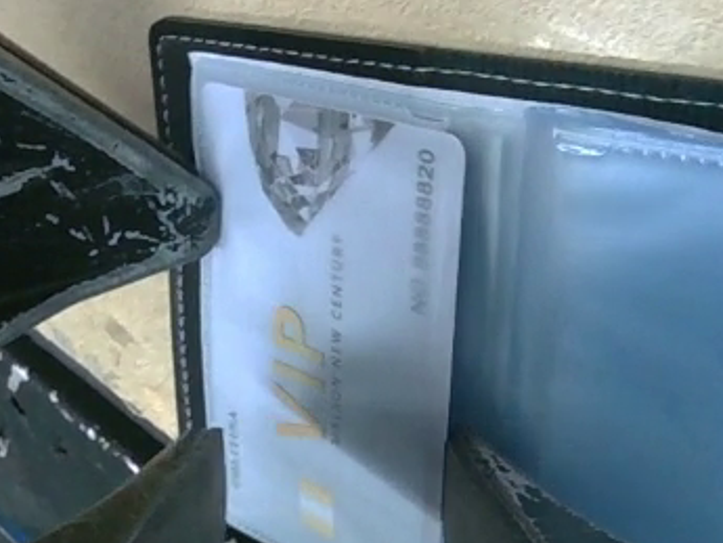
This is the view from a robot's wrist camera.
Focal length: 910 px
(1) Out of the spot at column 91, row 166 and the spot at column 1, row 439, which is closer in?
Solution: the spot at column 91, row 166
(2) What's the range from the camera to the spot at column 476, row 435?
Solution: ~5.6 inches
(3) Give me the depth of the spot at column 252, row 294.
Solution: ~6.3 inches
